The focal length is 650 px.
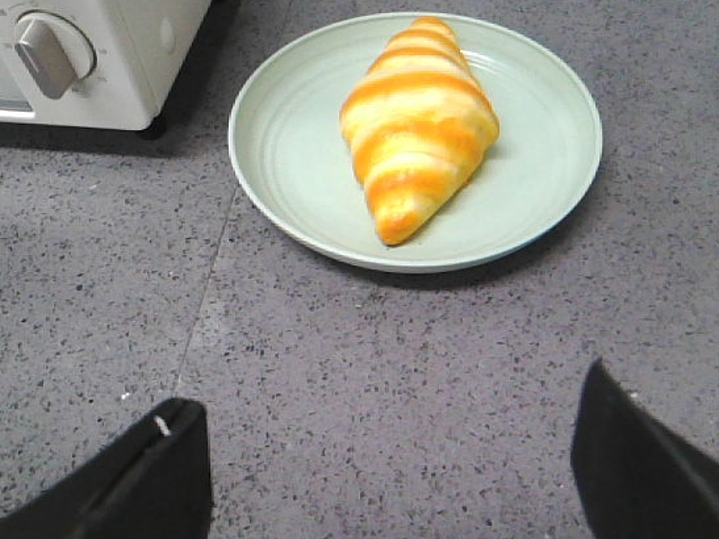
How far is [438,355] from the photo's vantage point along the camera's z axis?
11.54 inches

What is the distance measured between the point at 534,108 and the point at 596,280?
0.382 ft

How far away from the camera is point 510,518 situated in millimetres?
251

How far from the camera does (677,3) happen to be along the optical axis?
446 millimetres

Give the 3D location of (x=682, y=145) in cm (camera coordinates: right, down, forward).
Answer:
(18.3, -7.0, 36.5)

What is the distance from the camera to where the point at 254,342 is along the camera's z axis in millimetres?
301

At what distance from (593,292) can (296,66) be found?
0.217 meters

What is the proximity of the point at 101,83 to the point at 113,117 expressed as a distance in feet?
0.073

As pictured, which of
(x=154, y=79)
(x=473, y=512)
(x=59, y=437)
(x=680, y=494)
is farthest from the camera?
(x=154, y=79)

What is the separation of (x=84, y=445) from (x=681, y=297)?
27.5 cm

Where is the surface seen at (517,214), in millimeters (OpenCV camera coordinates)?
(79, -27, 323)

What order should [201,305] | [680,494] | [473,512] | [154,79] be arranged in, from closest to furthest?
[680,494] < [473,512] < [201,305] < [154,79]

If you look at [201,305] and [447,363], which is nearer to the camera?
[447,363]

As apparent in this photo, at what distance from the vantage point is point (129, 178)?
0.366 m

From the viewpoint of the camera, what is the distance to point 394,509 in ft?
0.834

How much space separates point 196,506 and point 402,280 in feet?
0.711

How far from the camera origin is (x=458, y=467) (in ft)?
0.862

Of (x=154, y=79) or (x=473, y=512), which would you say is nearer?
(x=473, y=512)

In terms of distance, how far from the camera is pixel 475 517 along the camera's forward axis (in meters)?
0.251

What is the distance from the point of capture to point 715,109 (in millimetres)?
381

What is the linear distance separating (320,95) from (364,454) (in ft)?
0.724

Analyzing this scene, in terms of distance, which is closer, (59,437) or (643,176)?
(59,437)

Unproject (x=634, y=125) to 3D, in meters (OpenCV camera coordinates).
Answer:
(0.161, -0.084, 0.376)
